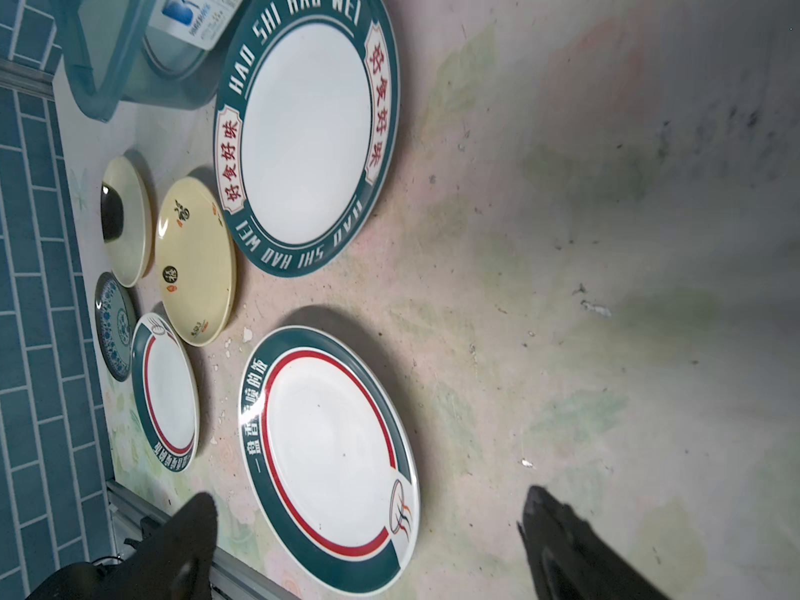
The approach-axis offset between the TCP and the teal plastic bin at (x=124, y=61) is 21.0 cm.
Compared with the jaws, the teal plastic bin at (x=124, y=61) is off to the left.
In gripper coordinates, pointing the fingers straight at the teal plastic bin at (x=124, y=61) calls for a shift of 16.2 cm left and 12.7 cm up.
